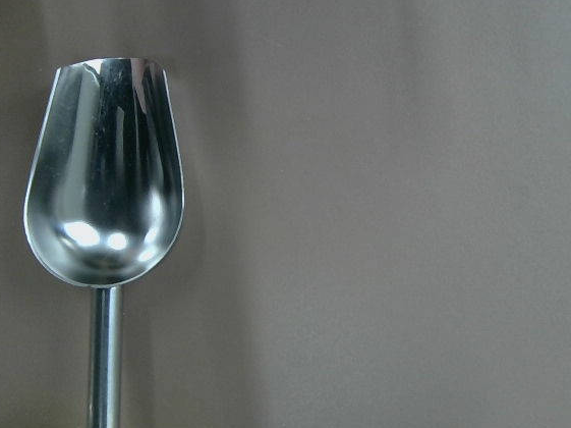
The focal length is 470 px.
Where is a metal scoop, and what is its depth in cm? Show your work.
Position in the image: (104, 188)
Opposite edges: (24, 225), (165, 255)
Size in the image = √((165 − 24)² + (255 − 225)²) = 144 px
Physical size ≈ 8.9 cm
Distance from the camera = focal length × physical size / size in the image = 470 × 8.9 / 144 = 29.0 cm
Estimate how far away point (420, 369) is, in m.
0.330
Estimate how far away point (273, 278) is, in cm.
32.7
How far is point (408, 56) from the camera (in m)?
0.315
